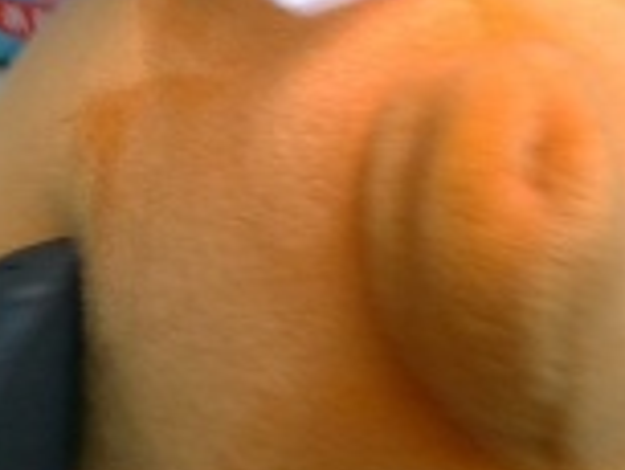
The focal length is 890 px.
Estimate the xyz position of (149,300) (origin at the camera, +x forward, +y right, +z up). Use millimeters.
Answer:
(81, -15, -6)

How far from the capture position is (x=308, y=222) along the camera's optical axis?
0.254ft

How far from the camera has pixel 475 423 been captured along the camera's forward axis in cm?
7.4

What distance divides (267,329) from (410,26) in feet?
0.126

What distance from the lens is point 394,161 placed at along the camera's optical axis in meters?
0.079

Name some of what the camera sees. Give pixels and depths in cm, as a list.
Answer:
- orange plush toy (345, 341): 7.6 cm

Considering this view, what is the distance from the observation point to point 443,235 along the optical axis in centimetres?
7.1

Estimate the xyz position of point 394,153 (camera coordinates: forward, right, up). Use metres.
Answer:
(0.080, 0.007, 0.007)

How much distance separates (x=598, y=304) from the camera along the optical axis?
0.071m

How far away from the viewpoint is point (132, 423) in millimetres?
81

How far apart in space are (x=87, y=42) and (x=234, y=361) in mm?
37

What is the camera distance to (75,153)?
86 millimetres

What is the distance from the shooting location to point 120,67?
0.087 metres

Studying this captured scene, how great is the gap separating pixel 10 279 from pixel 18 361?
1.4cm
